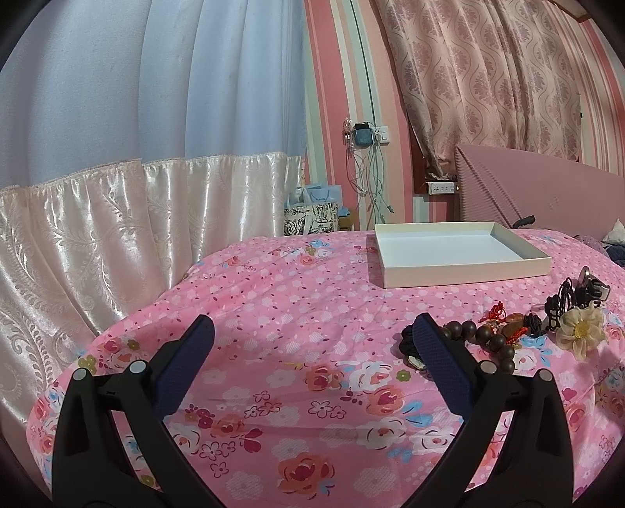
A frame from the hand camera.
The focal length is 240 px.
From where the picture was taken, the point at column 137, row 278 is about 32.1 cm away.
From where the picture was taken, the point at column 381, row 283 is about 35.6 cm away.
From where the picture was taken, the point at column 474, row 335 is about 20.0 cm away.
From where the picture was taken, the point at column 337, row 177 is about 119.6 cm away.
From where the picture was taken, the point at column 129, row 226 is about 28.7 cm away.
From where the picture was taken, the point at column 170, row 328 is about 26.1 cm away.
